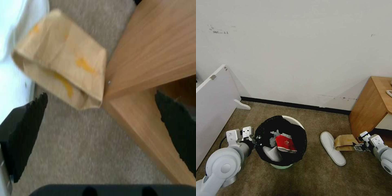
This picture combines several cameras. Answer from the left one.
Prompt: Camera-to-point at (99, 123) range, in millimeters? A rough figure will do.
Response: 349 millimetres

Prompt: Say the depth of the creased brown paper bag at (62, 58). Give it in millimeters. A rough figure will do.
Response: 245 millimetres

Prompt: Distance between the point at (160, 147) and the creased brown paper bag at (62, 58) please
Give it in millimeters. A rough figure will do.
Response: 290 millimetres

